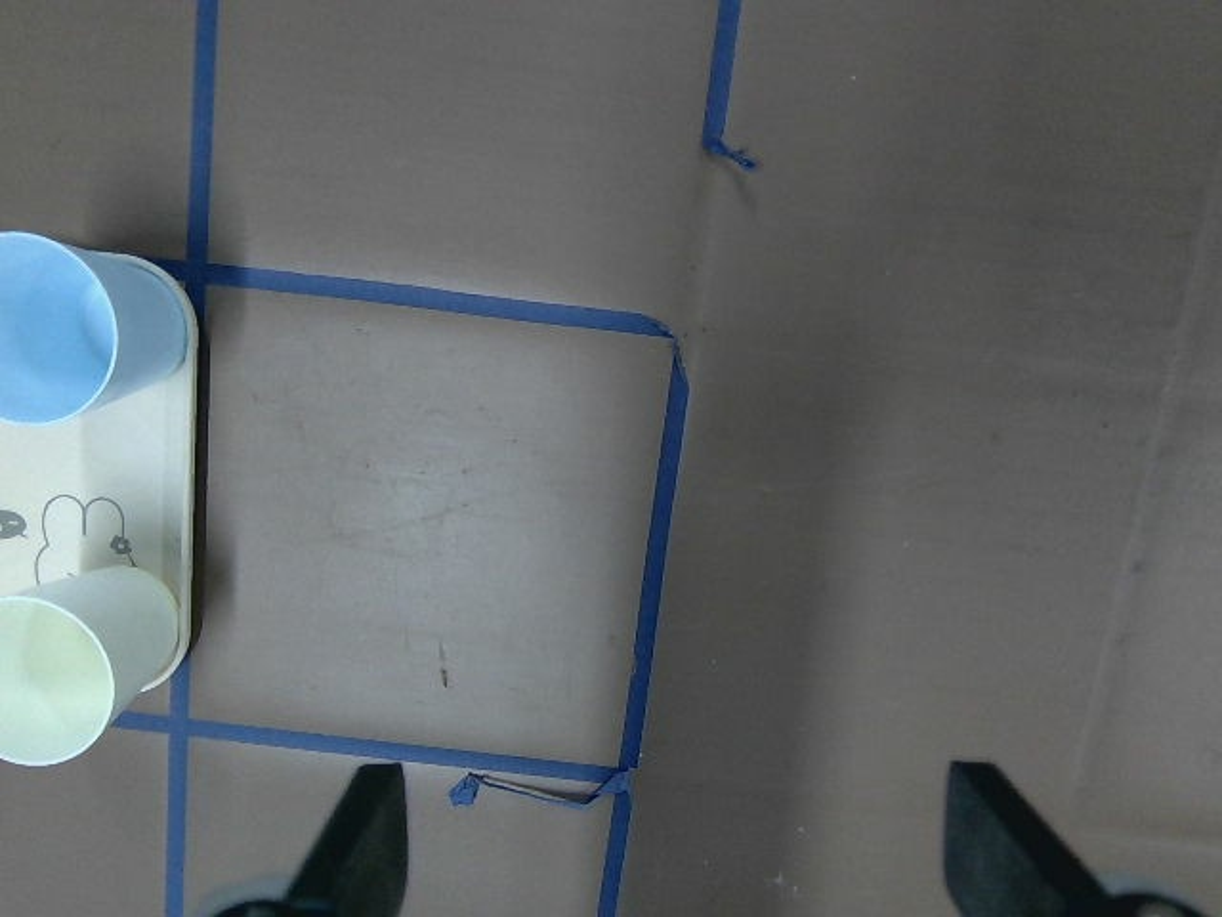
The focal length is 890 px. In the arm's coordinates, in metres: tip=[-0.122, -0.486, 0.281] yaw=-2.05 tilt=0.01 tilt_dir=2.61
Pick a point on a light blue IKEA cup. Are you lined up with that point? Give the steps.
Light blue IKEA cup: at (90, 319)
Where the gripper would land: (645, 502)
Error right in the picture ≈ -0.269 m
Error up in the picture ≈ 0.098 m
Picture right, in the arm's axes = (cos(yaw), sin(yaw)) = (cos(-2.05), sin(-2.05)) = (-0.461, -0.887)
Picture up, in the arm's axes = (-sin(yaw), cos(yaw)) = (0.887, -0.461)
Move = error right * picture right + error up * picture up = -0.269 * (-0.461, -0.887) + 0.098 * (0.887, -0.461) = (0.211, 0.193) m
New position = tip + move = (-0.122, -0.486) + (0.211, 0.193) = (0.089, -0.293) m
Length of the move = sqrt(0.211^2 + 0.193^2) = 0.286 m
Lined up (within 0.02 m)? 0.286 >= 0.02, so no
